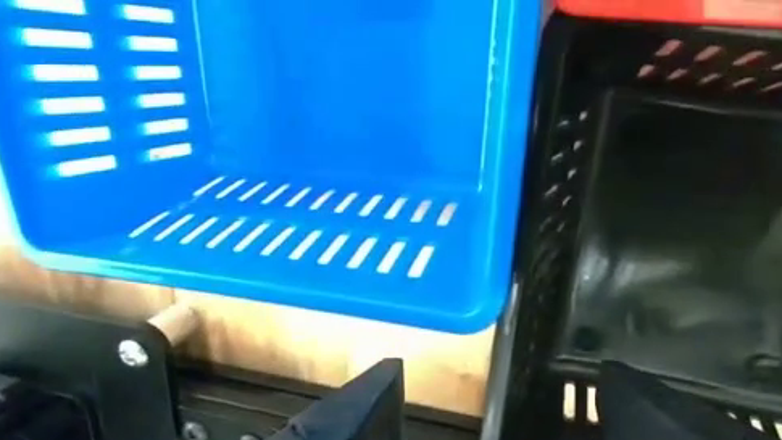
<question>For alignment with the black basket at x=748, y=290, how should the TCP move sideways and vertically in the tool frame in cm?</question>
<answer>7.6 right and 0.3 up</answer>
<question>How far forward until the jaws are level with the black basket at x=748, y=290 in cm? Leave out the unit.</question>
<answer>5.2</answer>
